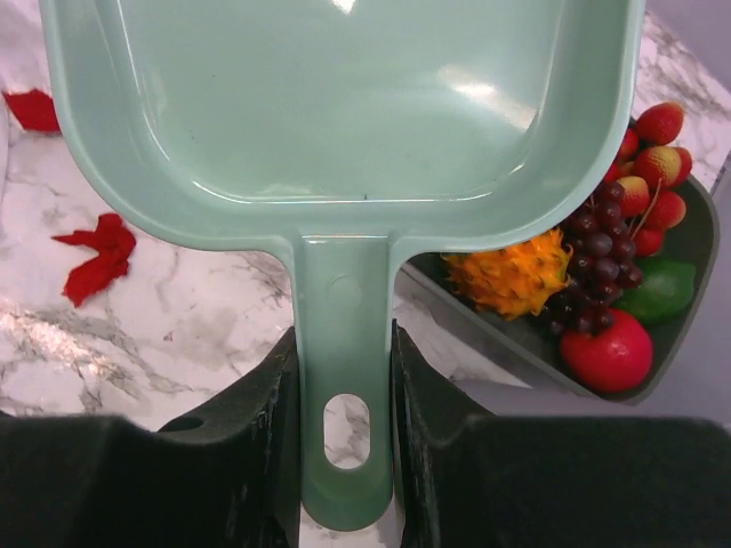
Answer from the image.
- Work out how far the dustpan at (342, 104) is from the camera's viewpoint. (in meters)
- Roughly 0.13 meters.
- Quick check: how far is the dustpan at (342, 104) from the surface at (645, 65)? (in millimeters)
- I'd say 549 millimeters.
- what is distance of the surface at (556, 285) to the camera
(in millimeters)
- Around 359 millimeters.
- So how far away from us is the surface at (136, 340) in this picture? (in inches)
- Looks like 14 inches.
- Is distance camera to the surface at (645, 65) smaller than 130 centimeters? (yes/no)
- Yes.
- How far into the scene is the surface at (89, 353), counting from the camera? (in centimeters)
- Looks like 35 centimeters.
